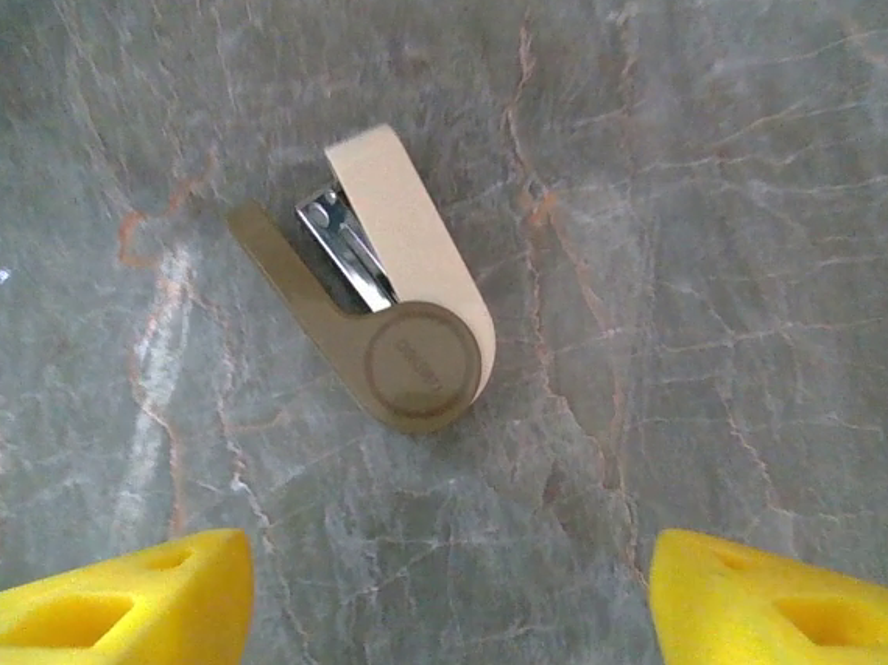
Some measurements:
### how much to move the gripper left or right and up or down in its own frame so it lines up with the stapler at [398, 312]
Left: 1.1 cm, up: 2.3 cm

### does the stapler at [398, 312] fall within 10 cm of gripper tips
Yep

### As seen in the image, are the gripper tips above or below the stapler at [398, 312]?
Below

